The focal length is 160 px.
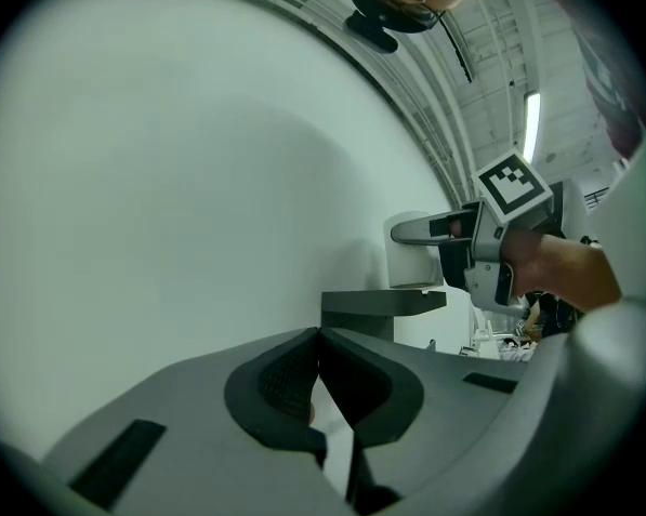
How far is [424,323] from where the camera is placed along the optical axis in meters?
0.395

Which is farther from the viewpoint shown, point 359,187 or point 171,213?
point 359,187

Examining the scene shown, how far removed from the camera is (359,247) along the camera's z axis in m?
0.246

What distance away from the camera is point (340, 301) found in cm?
16.4

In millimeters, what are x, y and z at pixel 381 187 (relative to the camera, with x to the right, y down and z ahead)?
(140, -166, 358)

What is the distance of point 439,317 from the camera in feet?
1.706

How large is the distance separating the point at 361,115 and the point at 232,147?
20.39 inches

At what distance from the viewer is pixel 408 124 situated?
1.165 meters

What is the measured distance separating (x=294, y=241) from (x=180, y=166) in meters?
0.134

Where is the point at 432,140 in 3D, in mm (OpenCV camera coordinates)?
(1179, -1233, 1313)

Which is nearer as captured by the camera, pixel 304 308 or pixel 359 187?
pixel 304 308

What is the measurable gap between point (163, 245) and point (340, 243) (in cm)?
19.0

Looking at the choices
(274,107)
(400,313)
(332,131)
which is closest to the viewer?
(400,313)

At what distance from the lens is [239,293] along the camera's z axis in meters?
0.125

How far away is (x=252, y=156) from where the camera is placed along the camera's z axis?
15.3 centimetres

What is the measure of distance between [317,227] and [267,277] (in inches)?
3.43

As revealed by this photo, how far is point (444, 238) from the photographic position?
15.5cm
